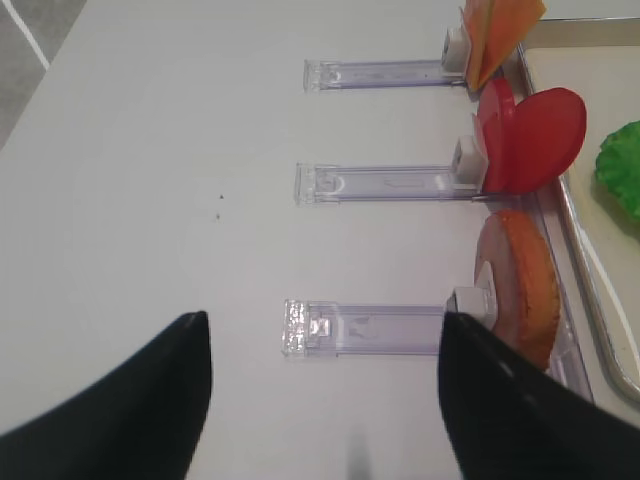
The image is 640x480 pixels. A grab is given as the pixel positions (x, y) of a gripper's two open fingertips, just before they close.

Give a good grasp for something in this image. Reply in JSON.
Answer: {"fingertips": [[456, 132], [535, 134]]}

